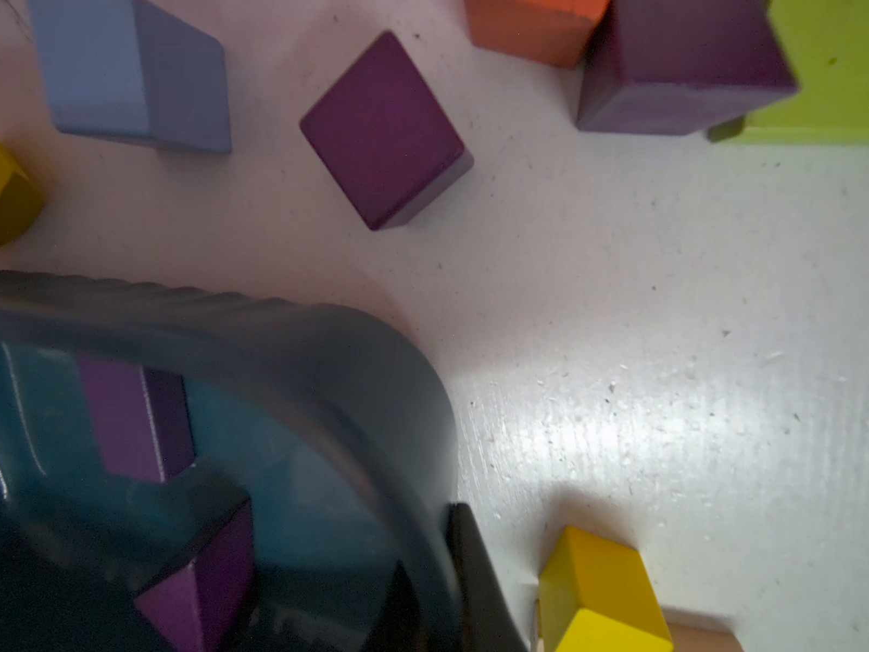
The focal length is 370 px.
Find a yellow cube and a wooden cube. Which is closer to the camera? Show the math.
Yellow cube: at (598, 605), depth ≈ 11.1 cm
Wooden cube: at (381, 134), depth ≈ 8.3 cm
Comparison: 8.3 < 11.1
Closer: wooden cube
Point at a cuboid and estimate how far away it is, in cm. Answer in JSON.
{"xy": [134, 75], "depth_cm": 8.9}
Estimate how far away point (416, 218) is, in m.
0.12
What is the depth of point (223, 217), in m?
0.13
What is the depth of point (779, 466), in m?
0.12
